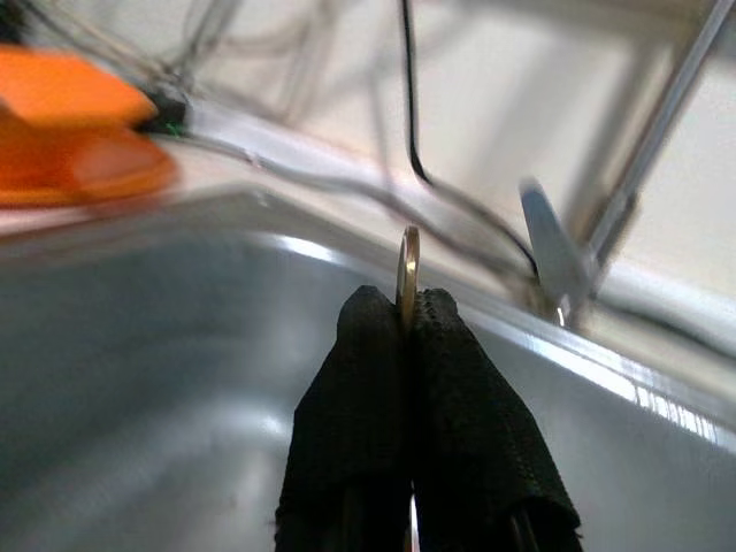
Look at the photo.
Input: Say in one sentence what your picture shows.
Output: It shows a black two-fingered gripper holding a thin metallic object over a metal basin, with cables and a blurry orange item in the background.
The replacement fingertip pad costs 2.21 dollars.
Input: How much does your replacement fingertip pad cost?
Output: It costs 2.21 dollars.
Input: Tell me how far into the scene the thin gold-edged metal utensil at 408,259 sits, measured from the camera. (Unit: centimetres) Digits only.
Output: 9.3
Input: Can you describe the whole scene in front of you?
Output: My two dark gripper fingers are pinching a thin, gold-coloured metal object above a shiny grey metal basin. A blurry orange object sits near the basin's rim on the left. Behind it are cables, a metal rod and a pale surface.
Input: Work out how far the point at 610,219 is from the thin gold-edged metal utensil at 408,259. (Unit: centimetres) Digits only.
Output: 24.8
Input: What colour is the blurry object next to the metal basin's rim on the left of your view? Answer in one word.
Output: Orange
